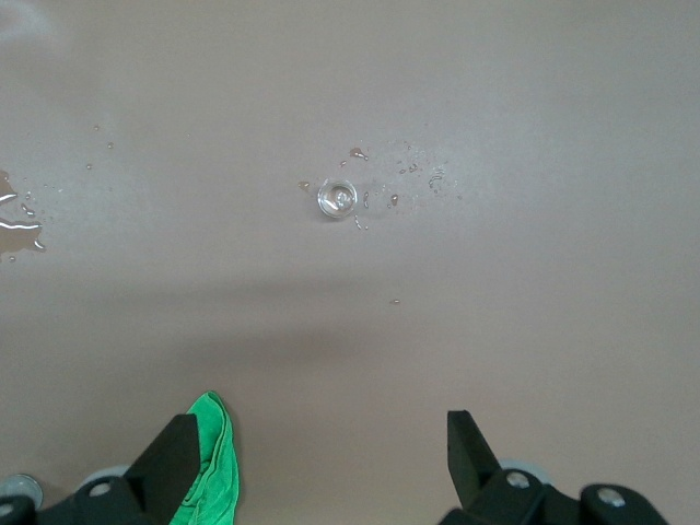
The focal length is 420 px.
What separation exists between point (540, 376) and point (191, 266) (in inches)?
21.31

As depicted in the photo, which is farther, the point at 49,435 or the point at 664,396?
the point at 49,435

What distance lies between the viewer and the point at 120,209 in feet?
2.038

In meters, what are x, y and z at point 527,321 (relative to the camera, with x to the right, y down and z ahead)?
(0.255, 0.083, 0.614)

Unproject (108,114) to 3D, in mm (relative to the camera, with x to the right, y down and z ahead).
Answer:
(-352, -217, 607)

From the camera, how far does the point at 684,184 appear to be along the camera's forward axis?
22.99 inches

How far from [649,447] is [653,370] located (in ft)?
0.394

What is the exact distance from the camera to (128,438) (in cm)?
65.9

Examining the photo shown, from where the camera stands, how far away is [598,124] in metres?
0.580

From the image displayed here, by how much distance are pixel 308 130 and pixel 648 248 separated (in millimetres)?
509

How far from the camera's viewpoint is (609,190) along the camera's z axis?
0.589 m

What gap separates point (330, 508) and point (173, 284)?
16.62 inches

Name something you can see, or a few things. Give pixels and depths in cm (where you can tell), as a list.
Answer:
- tiny clear glass cup (338, 198)
- crumpled green cloth (208, 458): 62.7 cm

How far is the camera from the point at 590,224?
0.596 m

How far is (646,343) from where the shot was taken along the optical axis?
611mm

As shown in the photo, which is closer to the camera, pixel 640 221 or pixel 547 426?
pixel 640 221

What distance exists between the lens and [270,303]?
62.7 centimetres
